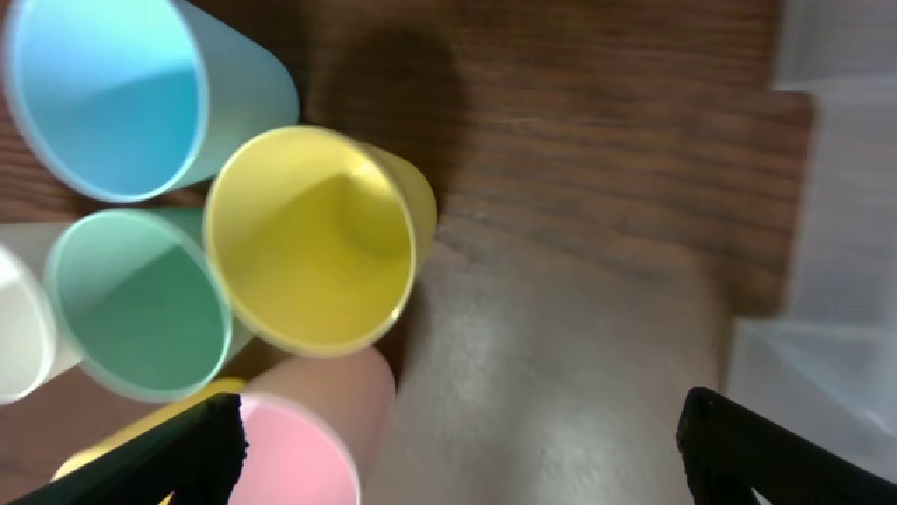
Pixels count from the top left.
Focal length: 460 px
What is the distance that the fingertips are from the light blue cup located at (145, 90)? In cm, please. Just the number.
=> 19.0
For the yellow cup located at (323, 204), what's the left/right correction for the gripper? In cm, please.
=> left: 6.0
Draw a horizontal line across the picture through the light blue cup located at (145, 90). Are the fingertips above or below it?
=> below
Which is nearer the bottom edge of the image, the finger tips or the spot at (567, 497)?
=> the spot at (567, 497)
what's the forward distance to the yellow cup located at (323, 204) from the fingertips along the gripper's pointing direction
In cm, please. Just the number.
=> 13.3
